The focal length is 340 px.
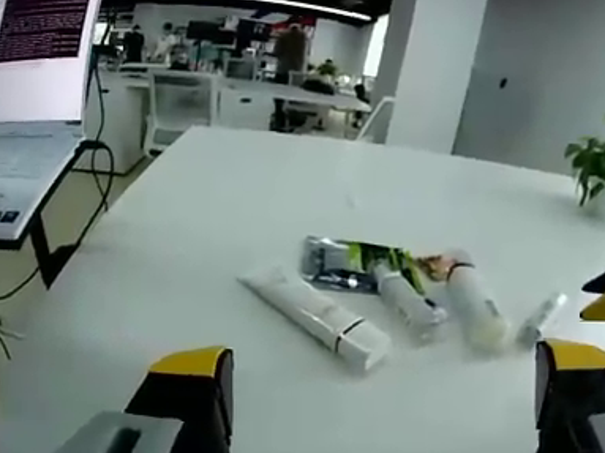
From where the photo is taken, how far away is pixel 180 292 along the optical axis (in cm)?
36.9

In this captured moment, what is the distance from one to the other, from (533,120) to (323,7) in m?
3.862

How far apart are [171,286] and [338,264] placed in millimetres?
223

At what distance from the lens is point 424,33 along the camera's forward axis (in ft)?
8.039

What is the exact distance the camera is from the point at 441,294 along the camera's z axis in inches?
16.16

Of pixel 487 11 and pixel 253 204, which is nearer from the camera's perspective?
pixel 253 204

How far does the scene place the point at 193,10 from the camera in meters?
4.570

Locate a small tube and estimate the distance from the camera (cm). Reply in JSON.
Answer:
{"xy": [403, 299], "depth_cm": 36.0}

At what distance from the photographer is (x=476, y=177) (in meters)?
0.990

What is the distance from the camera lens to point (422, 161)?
1.077 m

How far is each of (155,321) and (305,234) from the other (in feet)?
0.909

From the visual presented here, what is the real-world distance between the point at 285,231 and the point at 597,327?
0.506 metres

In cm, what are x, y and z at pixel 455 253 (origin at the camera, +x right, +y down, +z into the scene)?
(25.2, 4.9, 51.4)

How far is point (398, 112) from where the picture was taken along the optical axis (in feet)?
9.154

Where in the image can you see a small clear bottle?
(536, 321)

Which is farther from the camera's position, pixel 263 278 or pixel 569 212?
pixel 569 212

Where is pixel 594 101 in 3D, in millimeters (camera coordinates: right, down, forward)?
(2323, -997, 1794)

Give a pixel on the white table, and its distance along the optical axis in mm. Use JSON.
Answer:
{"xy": [188, 226], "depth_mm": 505}

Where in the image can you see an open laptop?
[7, 76]

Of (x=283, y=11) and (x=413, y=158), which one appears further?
(x=283, y=11)

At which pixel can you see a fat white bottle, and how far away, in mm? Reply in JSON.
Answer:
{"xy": [477, 310], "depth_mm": 332}

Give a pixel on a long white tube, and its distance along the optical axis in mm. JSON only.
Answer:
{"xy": [318, 318], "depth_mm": 330}

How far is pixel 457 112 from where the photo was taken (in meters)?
2.830
